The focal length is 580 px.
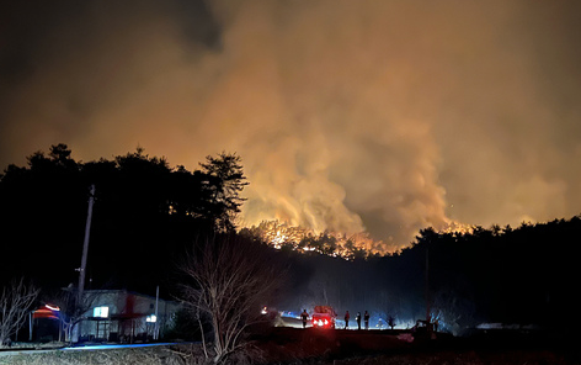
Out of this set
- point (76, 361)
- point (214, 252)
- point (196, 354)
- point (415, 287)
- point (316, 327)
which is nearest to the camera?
point (76, 361)

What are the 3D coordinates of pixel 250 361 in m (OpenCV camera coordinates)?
(-1.83, 8.30, 27.49)

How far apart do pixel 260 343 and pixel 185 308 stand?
19.8ft

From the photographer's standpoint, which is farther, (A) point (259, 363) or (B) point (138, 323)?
(B) point (138, 323)

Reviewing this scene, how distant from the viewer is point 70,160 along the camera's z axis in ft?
178

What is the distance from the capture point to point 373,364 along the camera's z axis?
2520 centimetres

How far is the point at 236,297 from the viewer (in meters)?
26.2

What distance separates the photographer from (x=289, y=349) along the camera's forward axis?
103ft

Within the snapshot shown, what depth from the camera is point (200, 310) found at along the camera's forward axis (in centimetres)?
2892

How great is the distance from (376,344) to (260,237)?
36.7m

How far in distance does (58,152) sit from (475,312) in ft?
141

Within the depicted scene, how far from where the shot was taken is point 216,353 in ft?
88.8

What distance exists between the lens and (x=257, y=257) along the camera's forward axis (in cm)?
4004

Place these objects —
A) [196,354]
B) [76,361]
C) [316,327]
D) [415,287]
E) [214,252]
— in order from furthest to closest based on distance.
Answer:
[415,287], [316,327], [214,252], [196,354], [76,361]

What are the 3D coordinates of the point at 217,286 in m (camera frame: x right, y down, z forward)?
(-3.24, 4.63, 26.33)

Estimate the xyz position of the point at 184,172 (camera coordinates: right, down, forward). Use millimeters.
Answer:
(-10234, -996, 56718)

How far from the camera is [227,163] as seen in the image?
65.8 meters

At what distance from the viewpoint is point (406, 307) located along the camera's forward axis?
7503 centimetres

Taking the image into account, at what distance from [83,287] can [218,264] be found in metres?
8.43

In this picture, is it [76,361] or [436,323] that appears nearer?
[76,361]

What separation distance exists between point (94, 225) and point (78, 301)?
1935 cm

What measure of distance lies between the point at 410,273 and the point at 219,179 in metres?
29.8
